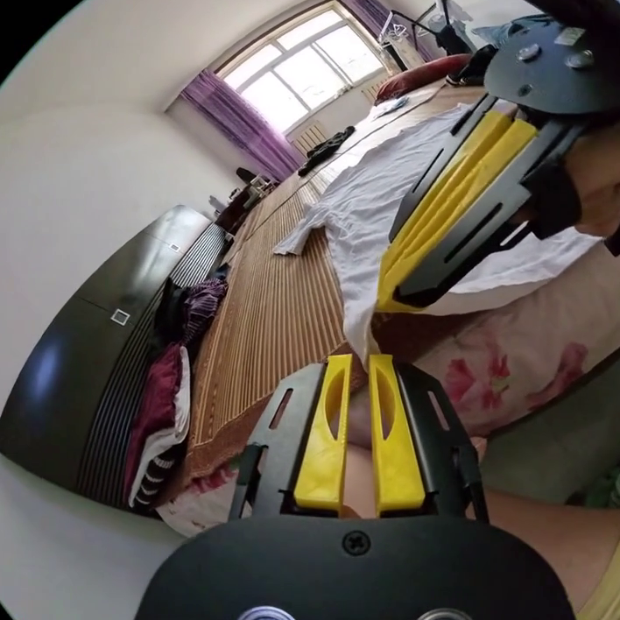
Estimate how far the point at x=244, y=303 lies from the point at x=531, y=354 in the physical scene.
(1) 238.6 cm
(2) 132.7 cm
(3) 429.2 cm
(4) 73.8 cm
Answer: 4
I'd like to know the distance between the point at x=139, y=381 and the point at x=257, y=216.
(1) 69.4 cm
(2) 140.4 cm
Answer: 2
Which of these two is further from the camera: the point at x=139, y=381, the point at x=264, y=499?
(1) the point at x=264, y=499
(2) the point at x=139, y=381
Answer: 2
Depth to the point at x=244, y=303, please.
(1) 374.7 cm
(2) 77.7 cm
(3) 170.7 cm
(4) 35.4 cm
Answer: 2
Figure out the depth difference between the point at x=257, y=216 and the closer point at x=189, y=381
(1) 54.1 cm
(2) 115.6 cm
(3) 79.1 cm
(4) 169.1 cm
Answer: 2
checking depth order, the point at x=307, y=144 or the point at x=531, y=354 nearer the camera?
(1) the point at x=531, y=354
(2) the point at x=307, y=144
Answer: 1
